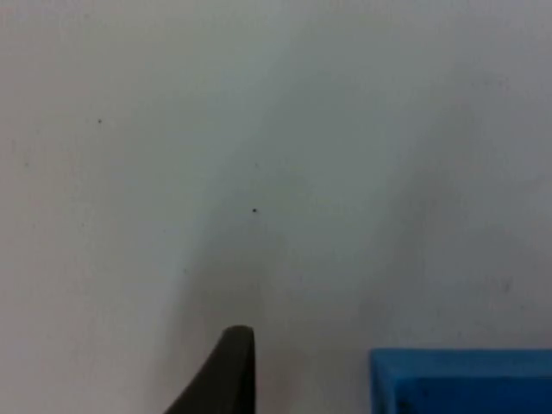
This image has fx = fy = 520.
1. I'd like the distance from the camera to the surface at (467, 88). Answer in m. Roughly is fine. Number only.
0.15
2. How far into the scene is the surface at (348, 75), counting from the camera? Answer in m. Roughly is fine. Number only.
0.15
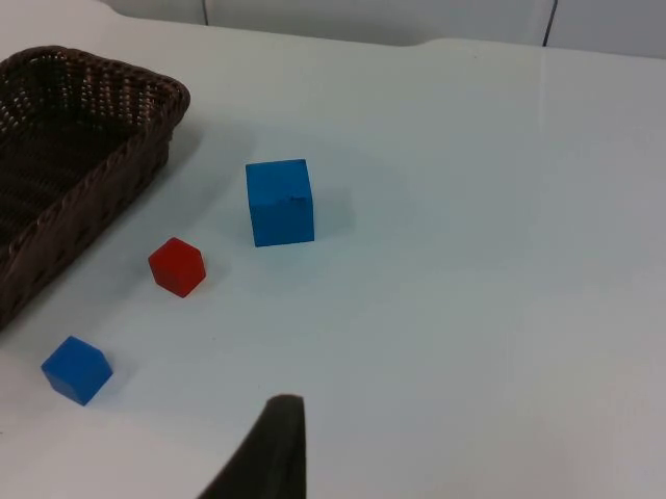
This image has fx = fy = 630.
3. I'd like the distance from the camera to the surface at (218, 136). Answer in m. Roughly is fine. Number only.
0.61
4. How far into the scene is the surface at (358, 439), counting from the camera? Answer in m. Roughly is fine. Number only.
0.41
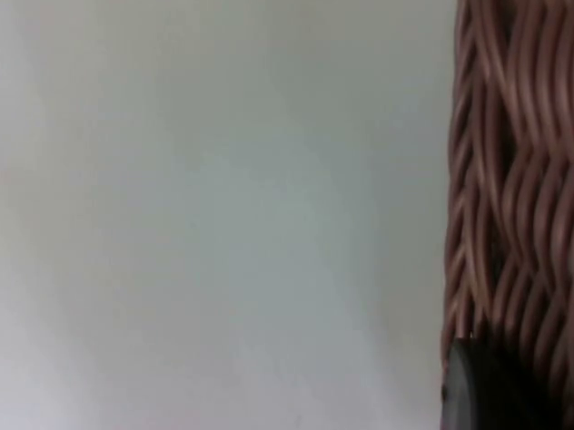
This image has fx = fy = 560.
5. I'd like the distance from the camera to the surface at (195, 99). Answer in m. Roughly is fine. Number only.
0.20
6. How far into the scene is the surface at (144, 276), counting from the camera? Answer in m. Roughly is fine. Number only.
0.21
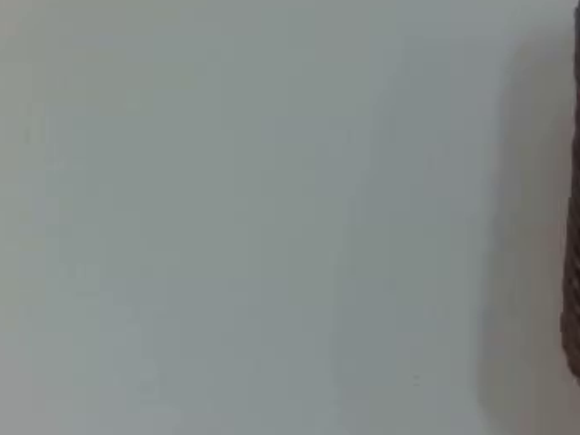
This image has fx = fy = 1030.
7. I'd like the distance from the camera to the surface at (543, 49). Answer in m. Roughly is fine. Number only.
0.64
8. How far into the scene is the surface at (322, 304), counting from the camera? Answer in m. Roughly is fine. Number only.
0.50
